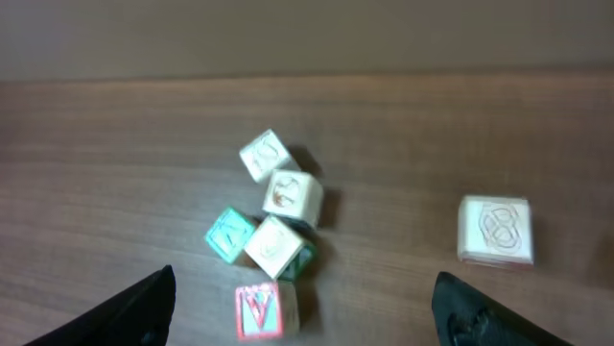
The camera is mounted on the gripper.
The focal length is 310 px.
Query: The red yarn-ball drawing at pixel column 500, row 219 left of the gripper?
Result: no
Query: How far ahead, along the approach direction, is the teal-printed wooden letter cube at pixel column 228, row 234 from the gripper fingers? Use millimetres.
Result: approximately 100 mm
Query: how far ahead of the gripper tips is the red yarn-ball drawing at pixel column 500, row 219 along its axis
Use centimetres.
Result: approximately 6.7 cm
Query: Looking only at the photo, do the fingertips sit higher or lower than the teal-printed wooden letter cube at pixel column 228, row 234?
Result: lower
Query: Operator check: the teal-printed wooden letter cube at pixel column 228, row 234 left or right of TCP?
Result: left
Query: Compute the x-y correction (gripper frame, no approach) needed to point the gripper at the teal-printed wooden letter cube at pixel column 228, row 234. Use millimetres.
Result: 51 mm left; 54 mm down
